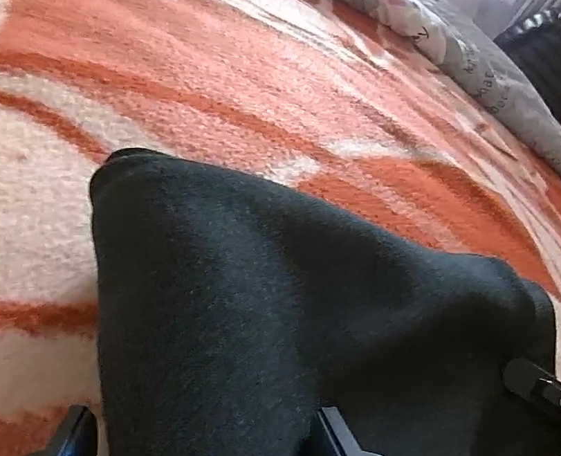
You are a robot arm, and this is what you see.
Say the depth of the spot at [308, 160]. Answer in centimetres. 32.4 centimetres from the camera.
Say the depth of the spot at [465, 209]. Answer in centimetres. 44.1 centimetres from the camera.
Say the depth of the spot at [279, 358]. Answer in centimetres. 11.5 centimetres from the camera.
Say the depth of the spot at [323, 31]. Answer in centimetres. 61.7 centimetres from the camera.
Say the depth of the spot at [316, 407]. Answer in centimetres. 11.8 centimetres from the camera.
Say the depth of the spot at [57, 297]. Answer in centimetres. 15.7 centimetres from the camera.
